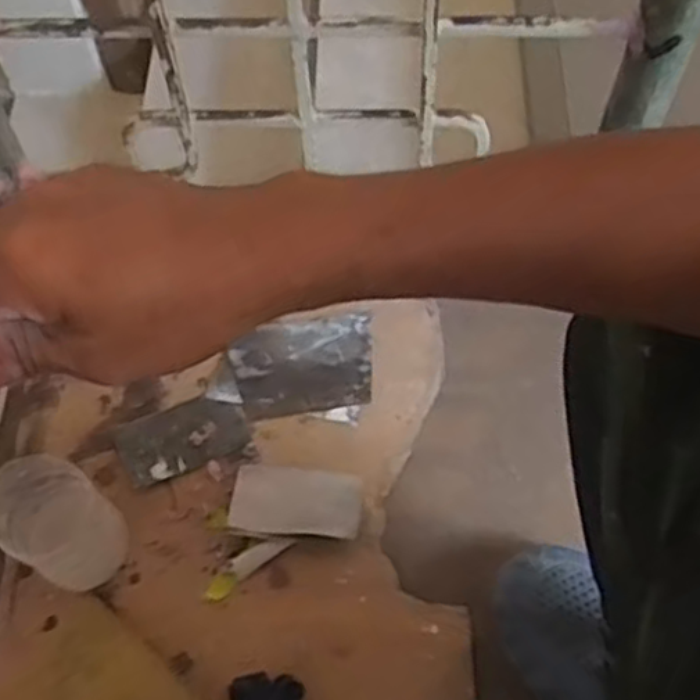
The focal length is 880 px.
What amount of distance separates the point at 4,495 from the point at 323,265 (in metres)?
0.497

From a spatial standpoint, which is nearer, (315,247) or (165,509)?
(315,247)

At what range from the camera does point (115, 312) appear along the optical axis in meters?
0.285

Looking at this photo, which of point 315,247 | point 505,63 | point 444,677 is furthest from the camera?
point 505,63

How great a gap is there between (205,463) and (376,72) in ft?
2.086

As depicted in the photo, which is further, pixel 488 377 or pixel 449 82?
pixel 449 82

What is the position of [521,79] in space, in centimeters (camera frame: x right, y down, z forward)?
(25.0, -39.3, 127.7)

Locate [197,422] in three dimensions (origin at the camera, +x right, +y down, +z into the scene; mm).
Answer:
(-143, 68, 824)

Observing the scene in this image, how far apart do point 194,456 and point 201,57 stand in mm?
768

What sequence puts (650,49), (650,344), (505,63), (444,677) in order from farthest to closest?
(505,63) → (444,677) → (650,49) → (650,344)

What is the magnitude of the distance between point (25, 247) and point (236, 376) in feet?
1.911

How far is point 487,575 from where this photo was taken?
2.457 ft

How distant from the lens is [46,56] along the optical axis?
5.531 feet

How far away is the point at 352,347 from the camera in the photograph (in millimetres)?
870

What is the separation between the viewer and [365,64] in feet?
3.904

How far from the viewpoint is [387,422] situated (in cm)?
83.7

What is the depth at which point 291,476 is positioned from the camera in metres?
0.803

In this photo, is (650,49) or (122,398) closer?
(650,49)

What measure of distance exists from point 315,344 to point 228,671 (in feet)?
1.037

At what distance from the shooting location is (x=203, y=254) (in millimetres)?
286

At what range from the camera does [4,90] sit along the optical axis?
5.773ft

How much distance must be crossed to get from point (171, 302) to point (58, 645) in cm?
55.0

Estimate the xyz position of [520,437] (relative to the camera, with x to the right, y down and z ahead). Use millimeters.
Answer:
(162, 83, 838)
